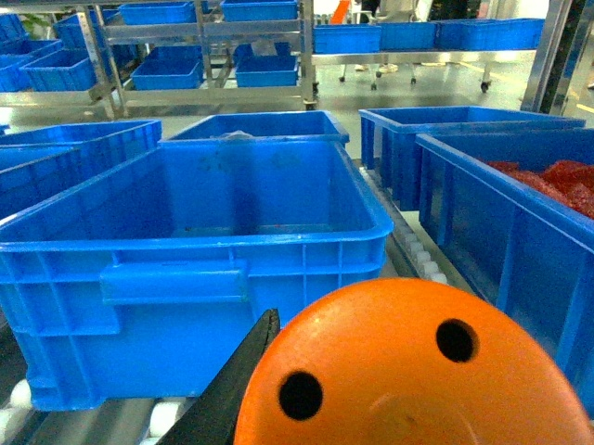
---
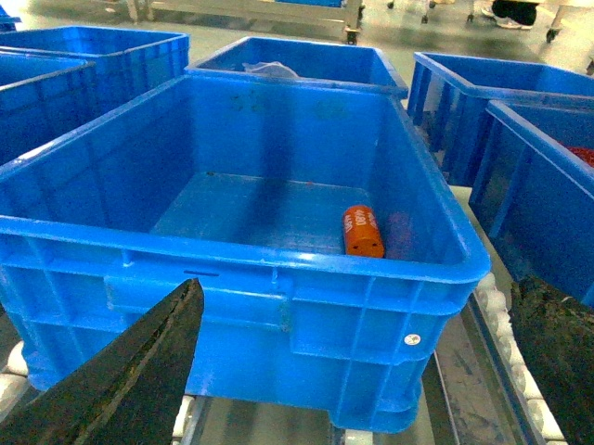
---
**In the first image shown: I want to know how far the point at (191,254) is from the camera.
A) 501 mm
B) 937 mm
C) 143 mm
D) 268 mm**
D)

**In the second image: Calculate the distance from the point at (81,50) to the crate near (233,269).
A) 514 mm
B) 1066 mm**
B)

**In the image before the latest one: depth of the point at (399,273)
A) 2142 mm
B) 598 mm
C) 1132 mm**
B)

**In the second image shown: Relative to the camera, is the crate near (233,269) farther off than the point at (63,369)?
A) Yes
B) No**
B)

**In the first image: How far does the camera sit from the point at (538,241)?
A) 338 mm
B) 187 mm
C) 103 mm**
A)

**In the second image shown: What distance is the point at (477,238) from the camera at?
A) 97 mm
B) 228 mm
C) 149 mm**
B)

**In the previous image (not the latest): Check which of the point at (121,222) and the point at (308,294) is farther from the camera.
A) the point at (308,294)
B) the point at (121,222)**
B)

